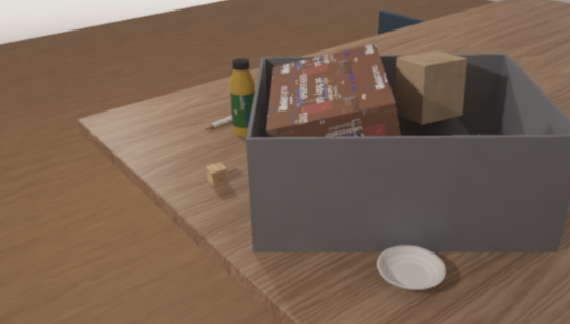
What distance separates the cube at (x=216, y=174) from the camera (meters)? Reply in plain English.

Maybe 0.913 m.

What distance separates the bottle at (x=241, y=96) from the camera (meters)? Reply in plain English.

Maybe 1.039 m.

What distance separates the box at (x=429, y=86) from the camera (meters)? Reply in plain English.

Maybe 0.818 m.

What distance separates point (x=500, y=55) from the camera (meters)? Reply in plain English.

Maybe 0.931 m.

What distance separates point (x=240, y=154) from the camera (meters)? Reply in plain English.

Maybe 1.014 m.

What distance separates point (x=555, y=239) from the camera (meters)? Reply in plain English.

Maybe 0.745 m.

how far away is point (x=365, y=310) from the camera in this shot
In meters, please. Reply in plain English.

0.671 m, roughly.

